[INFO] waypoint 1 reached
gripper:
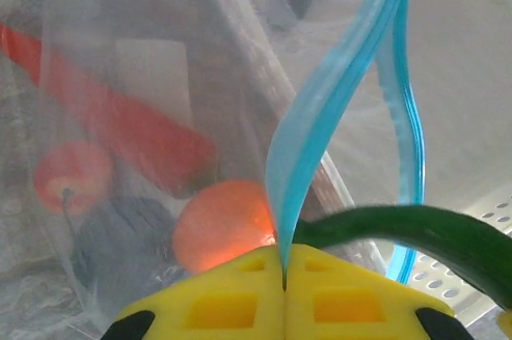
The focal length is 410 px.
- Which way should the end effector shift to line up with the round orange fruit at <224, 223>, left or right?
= left
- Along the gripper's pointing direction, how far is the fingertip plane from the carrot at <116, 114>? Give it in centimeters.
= 17.1
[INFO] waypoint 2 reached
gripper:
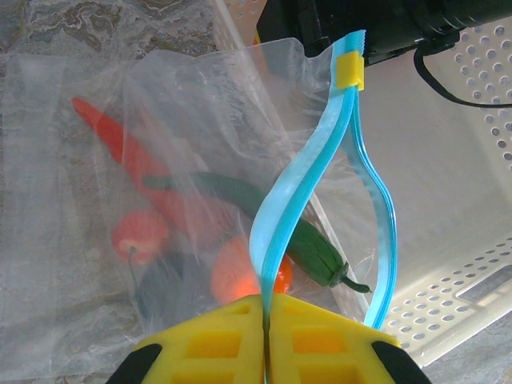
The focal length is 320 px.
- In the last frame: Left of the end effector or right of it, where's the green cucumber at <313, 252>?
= right
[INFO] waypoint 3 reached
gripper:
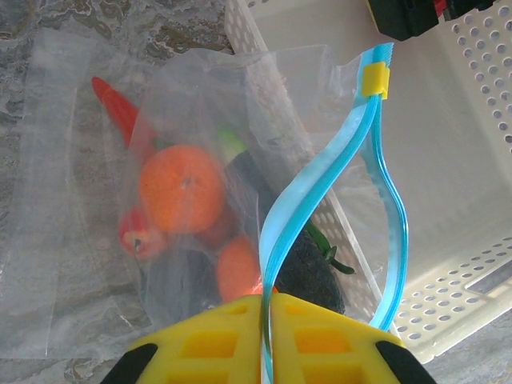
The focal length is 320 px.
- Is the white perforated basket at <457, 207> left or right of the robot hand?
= right
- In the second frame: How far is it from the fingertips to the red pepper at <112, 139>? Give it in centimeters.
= 24.5
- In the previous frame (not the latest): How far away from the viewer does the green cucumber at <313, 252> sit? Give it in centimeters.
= 21.4
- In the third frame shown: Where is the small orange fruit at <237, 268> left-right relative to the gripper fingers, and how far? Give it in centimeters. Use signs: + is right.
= -1.9
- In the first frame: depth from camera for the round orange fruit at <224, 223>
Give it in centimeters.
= 22.8
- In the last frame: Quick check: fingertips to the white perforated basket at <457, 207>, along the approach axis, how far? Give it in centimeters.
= 22.9
